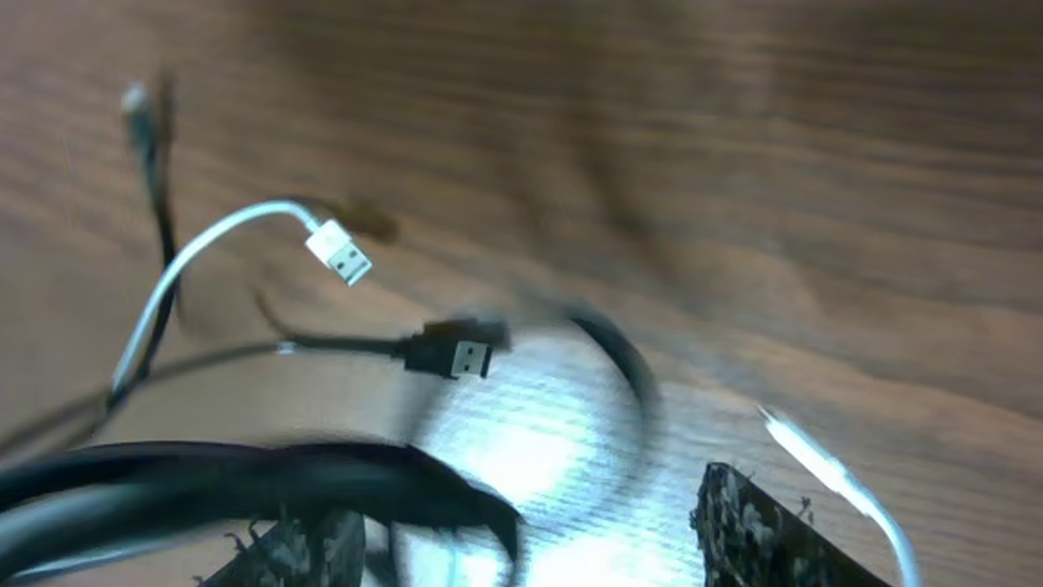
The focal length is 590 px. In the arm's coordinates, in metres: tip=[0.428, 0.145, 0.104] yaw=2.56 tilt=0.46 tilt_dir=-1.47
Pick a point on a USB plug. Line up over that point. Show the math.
USB plug: pixel (331, 244)
Where the gripper would land: (619, 400)
Error right in the image ≈ -0.114 m
Error up in the image ≈ 0.055 m
Image right, in the arm's axes = (cos(yaw), sin(yaw)) = (cos(2.56), sin(2.56)) = (-0.836, 0.549)
Image up, in the arm's axes = (-sin(yaw), cos(yaw)) = (-0.549, -0.836)
Move = error right * image right + error up * image up = -0.114 * (-0.836, 0.549) + 0.055 * (-0.549, -0.836) = (0.065, -0.109) m
Target = tip + move = (0.428, 0.145) + (0.065, -0.109) = (0.493, 0.036) m
Length of the move = sqrt(0.065^2 + (-0.109)^2) = 0.127 m
Lined up before the move (within 0.02 m)? 0.127 >= 0.02, so no
